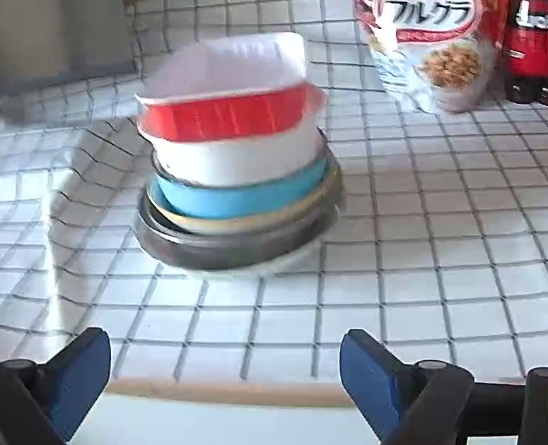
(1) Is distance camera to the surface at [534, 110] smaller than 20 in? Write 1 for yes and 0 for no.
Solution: 0
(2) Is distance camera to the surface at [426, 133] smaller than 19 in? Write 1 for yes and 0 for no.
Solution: 0
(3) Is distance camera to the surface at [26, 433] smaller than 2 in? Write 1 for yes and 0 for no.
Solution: 0
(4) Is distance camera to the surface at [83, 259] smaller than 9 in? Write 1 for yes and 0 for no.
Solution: 0
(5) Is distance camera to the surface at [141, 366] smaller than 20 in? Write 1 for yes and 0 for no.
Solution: 1
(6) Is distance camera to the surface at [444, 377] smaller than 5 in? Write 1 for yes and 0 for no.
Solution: 1
